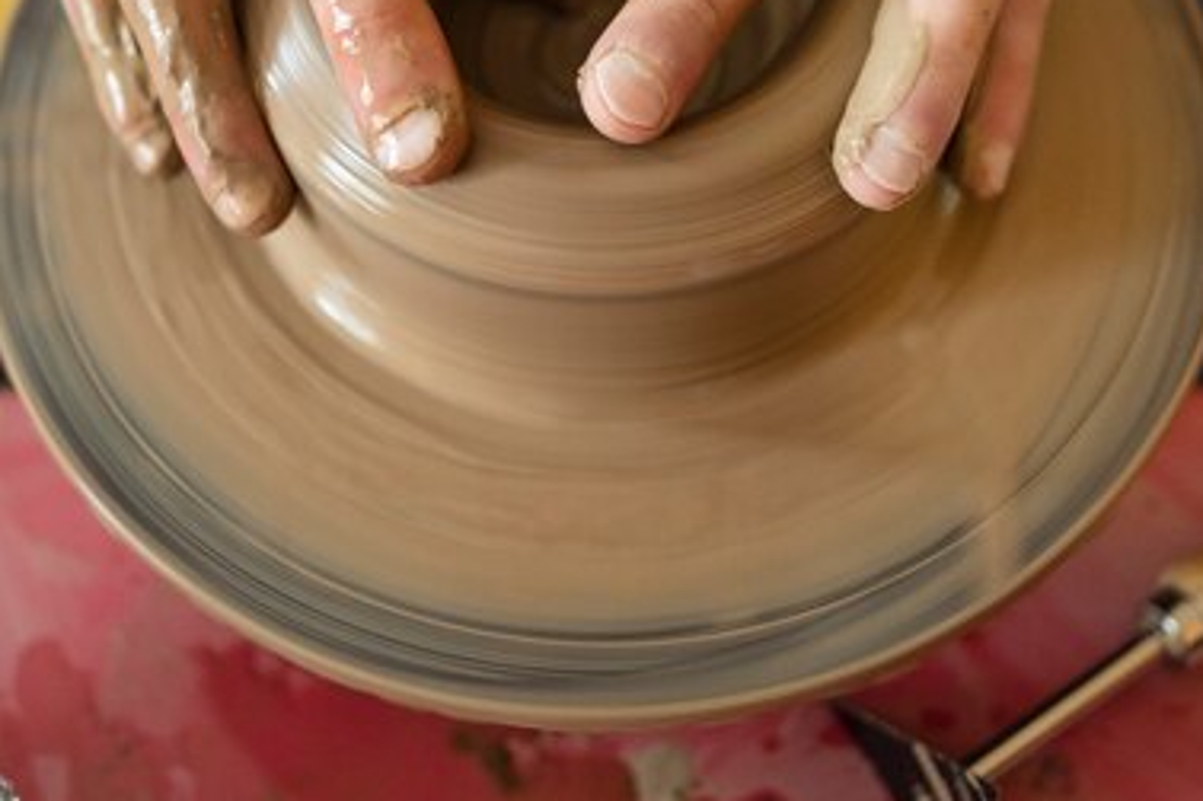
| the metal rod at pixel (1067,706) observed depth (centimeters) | 65.3 |
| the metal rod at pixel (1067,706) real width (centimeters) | 0.7 |
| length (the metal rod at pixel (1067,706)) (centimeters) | 5.0 |
